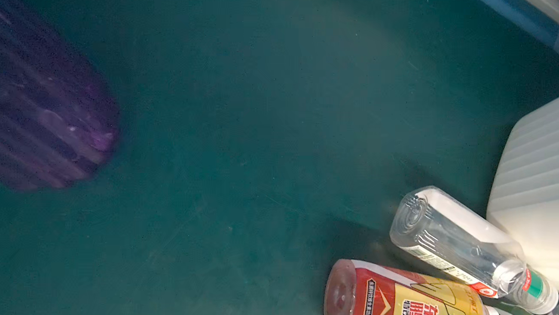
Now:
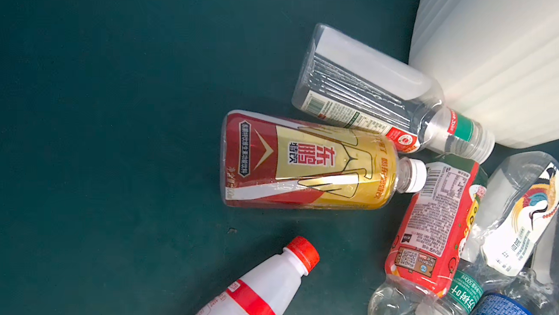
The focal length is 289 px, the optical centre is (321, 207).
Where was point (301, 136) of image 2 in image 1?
[413, 294]
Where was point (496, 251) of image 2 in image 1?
out of view
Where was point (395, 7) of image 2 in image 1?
[478, 154]
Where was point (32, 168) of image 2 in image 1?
[170, 275]
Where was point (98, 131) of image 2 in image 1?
[227, 246]
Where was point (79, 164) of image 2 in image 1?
[208, 275]
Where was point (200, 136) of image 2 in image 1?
[309, 258]
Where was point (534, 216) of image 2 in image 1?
out of view
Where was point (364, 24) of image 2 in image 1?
[452, 167]
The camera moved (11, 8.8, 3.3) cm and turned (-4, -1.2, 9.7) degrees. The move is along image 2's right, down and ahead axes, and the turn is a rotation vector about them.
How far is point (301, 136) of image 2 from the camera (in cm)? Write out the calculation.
Match in image 1: (413, 294)
Lens distortion: small, but non-square pixels can throw off triangulation
Depth ≈ 22.1 cm
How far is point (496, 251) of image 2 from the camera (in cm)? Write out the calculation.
Match in image 1: out of view, so can't triangulate
Depth ≈ 28.1 cm
